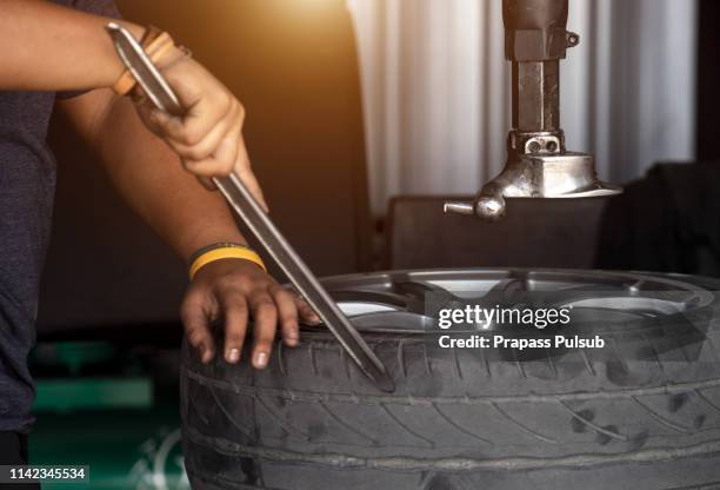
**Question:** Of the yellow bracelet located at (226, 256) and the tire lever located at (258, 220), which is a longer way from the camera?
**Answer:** The yellow bracelet.

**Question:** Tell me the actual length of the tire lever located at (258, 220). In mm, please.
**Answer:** Roughly 423 mm.

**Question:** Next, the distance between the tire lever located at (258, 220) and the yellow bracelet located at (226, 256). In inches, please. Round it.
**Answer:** Roughly 19 in.

